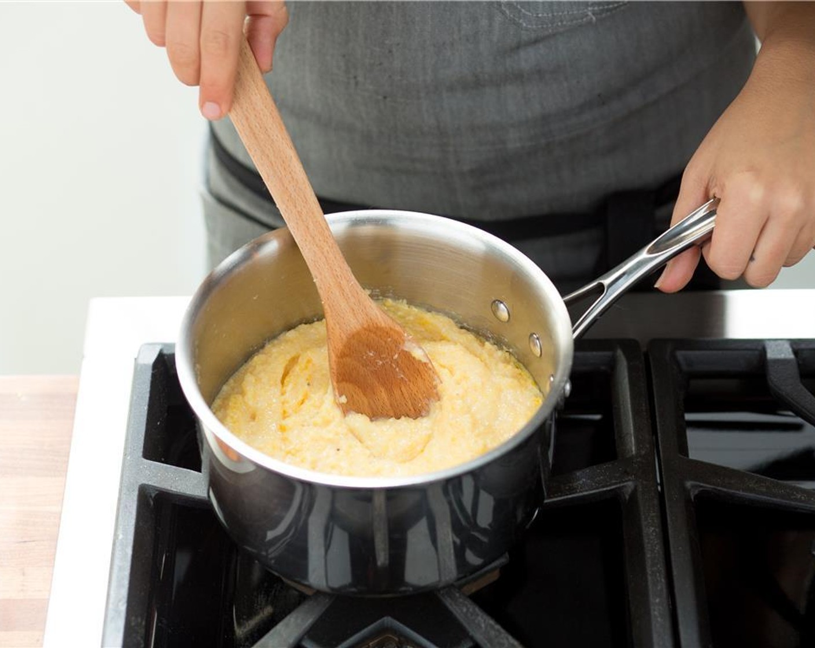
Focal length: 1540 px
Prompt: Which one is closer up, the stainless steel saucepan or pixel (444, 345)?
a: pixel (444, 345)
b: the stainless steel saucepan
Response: b

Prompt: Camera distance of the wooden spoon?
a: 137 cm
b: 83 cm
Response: b

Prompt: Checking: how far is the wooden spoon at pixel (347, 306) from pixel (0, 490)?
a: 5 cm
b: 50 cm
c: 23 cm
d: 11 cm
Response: c

